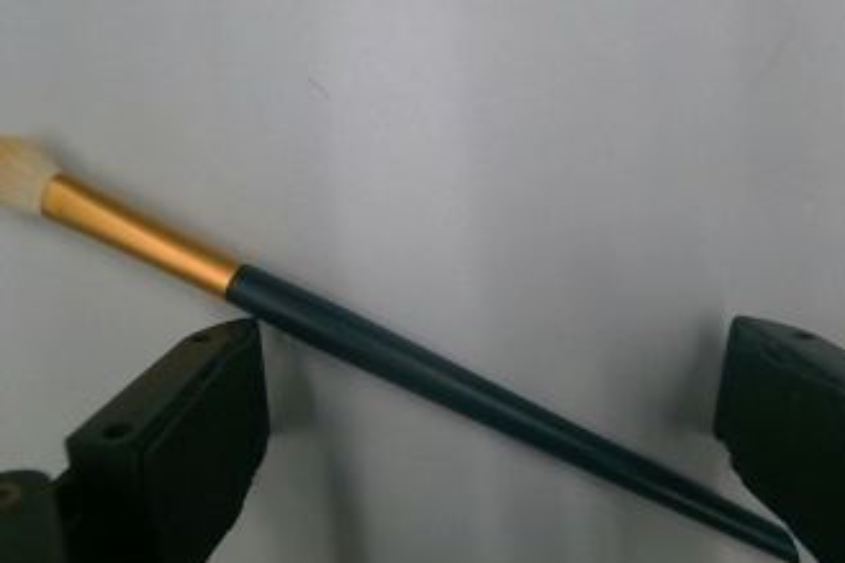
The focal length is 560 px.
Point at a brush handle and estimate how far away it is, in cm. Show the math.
Pixel: (412, 368)
Opposite edges: (231, 279), (798, 559)
Apparent size = √((798 - 231)² + (559 - 279)²) = 632 px
Physical size ≈ 11.2 cm
Distance = focal length × physical size / apparent size = 560 × 11.2 / 632 = 9.9 cm
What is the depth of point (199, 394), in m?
0.07
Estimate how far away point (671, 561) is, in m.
0.10
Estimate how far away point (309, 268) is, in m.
0.10
